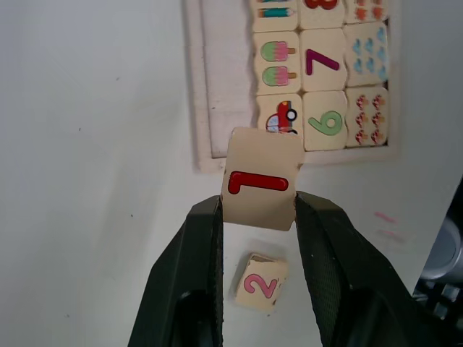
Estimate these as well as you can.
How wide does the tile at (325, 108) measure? approx. 2.6 cm
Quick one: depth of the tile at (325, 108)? approx. 17.5 cm
